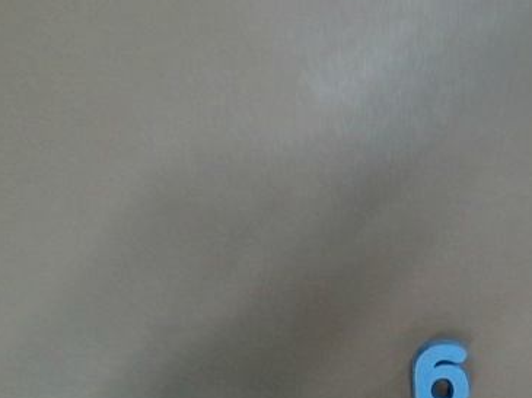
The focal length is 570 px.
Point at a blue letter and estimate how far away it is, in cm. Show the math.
Pixel: (437, 360)
Endpoints: (413, 379), (467, 379)
Apparent size = 467 - 413 = 54 px
Physical size ≈ 2.4 cm
Depth = focal length × physical size / apparent size = 570 × 2.4 / 54 = 25.3 cm
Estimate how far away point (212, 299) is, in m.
0.252
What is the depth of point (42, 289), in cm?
24.9
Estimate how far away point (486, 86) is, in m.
0.242
